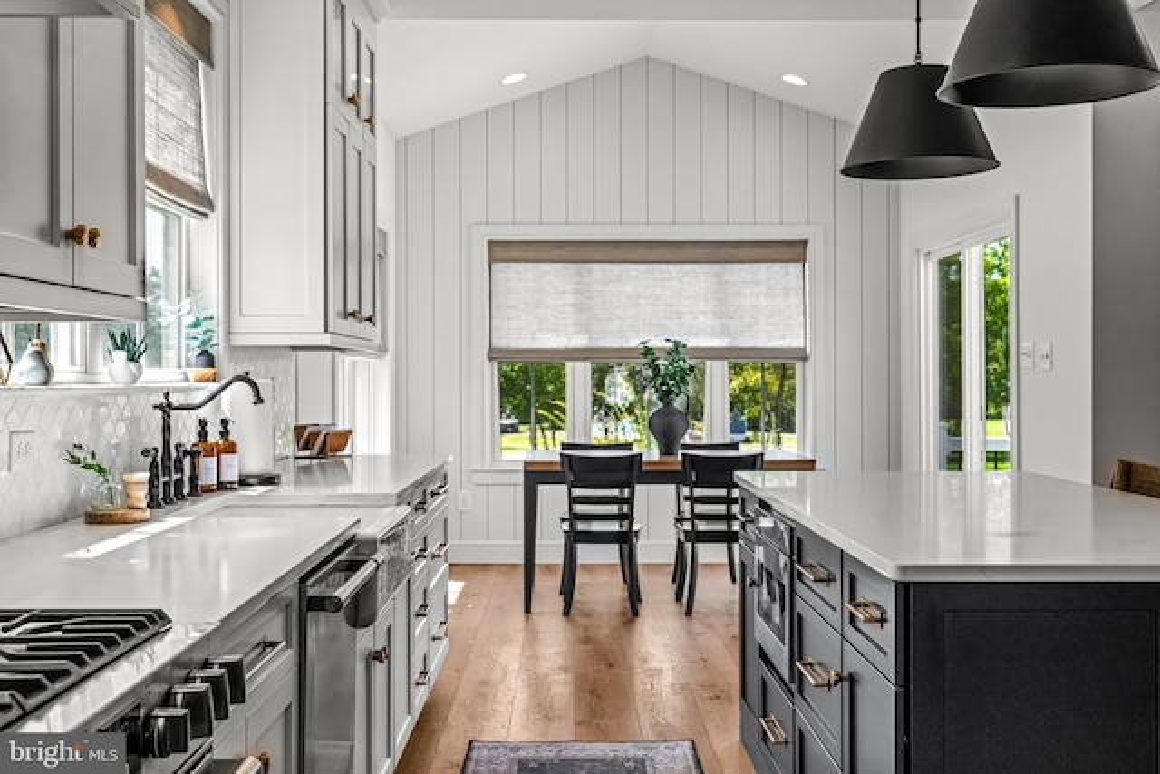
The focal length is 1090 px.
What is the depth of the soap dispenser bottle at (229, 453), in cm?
329.5
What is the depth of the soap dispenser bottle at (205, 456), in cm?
324.0
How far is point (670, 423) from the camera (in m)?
6.449
